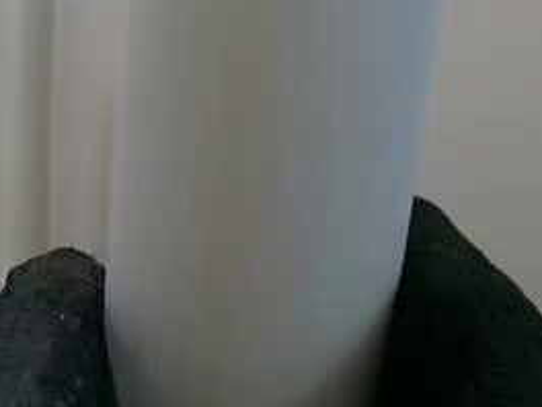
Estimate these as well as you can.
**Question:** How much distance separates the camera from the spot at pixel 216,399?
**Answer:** 7.4 cm

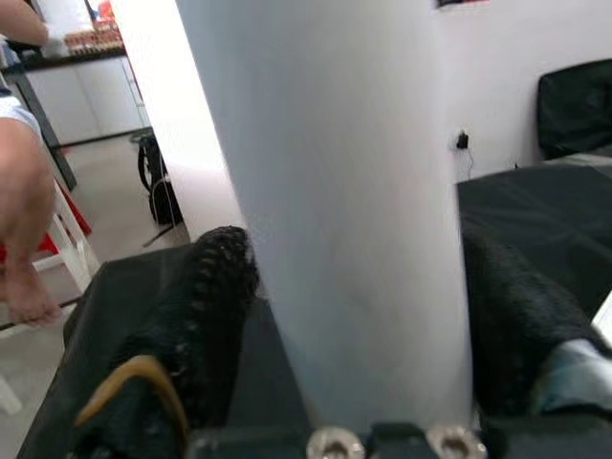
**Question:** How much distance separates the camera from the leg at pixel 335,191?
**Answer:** 5.5 cm

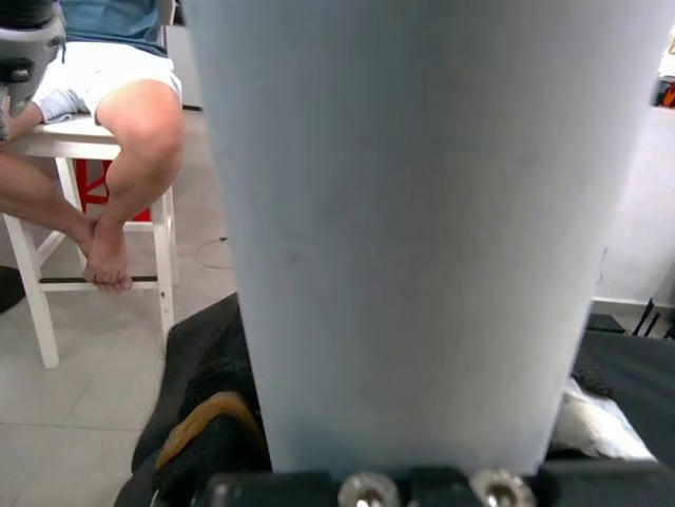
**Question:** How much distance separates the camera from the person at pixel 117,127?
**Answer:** 80.6 cm

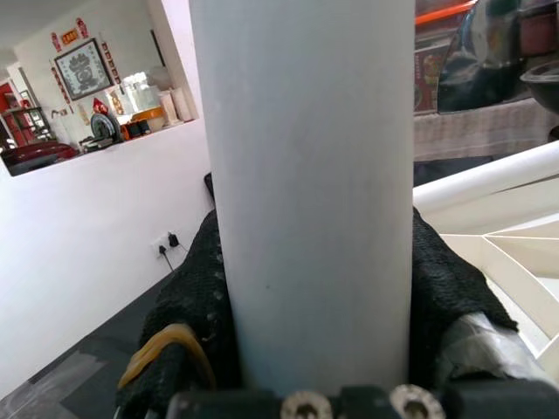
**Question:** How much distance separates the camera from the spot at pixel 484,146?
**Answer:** 90.2 cm

